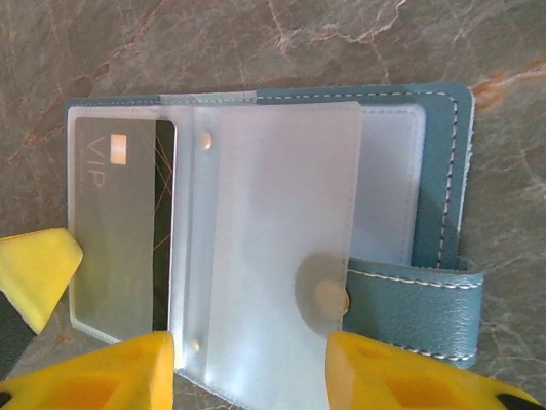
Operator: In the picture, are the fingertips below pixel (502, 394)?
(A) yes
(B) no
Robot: (B) no
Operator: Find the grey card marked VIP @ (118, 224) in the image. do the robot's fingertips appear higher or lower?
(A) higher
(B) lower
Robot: (B) lower
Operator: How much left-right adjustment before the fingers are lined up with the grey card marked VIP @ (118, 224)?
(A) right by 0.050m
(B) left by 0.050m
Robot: (B) left by 0.050m
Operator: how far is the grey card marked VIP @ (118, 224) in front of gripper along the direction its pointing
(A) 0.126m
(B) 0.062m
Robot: (B) 0.062m
